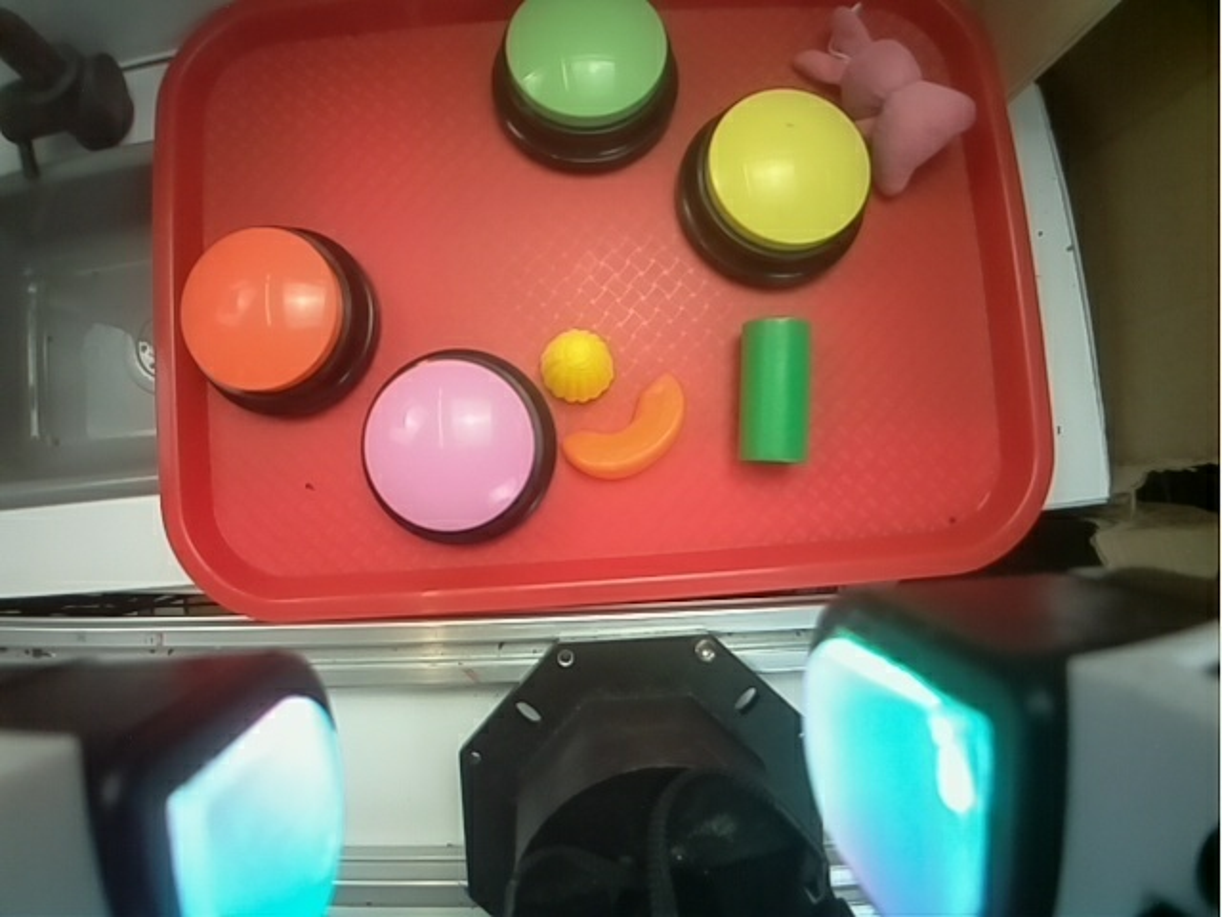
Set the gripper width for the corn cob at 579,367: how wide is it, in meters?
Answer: 0.032 metres
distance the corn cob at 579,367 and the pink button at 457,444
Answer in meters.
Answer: 0.062 metres
